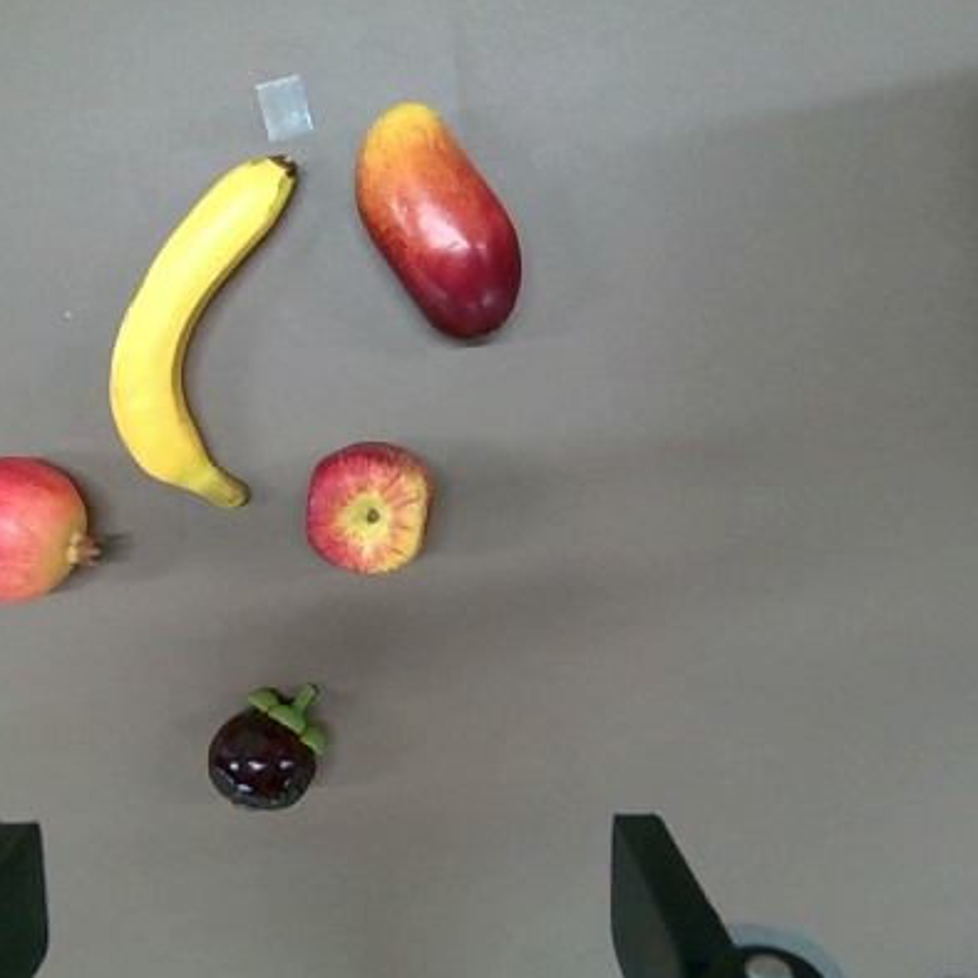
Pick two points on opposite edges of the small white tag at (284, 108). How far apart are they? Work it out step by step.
Physical size ~ 3.1 cm
Opposite edges: (276, 79), (292, 136)
Size in pixels = sqrt((292 - 276)**2 + (136 - 79)**2) = 59 px
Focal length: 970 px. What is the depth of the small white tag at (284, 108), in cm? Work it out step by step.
Distance = focal length * physical size / size in pixels = 970 * 3.1 / 59 = 51.0 cm
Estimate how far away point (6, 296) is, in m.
0.530
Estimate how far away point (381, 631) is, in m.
0.570
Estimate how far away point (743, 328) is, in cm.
53.0
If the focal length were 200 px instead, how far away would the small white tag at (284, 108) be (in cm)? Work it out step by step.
Distance = focal length * physical size / size in pixels = 200 * 3.1 / 59 = 10.5 cm
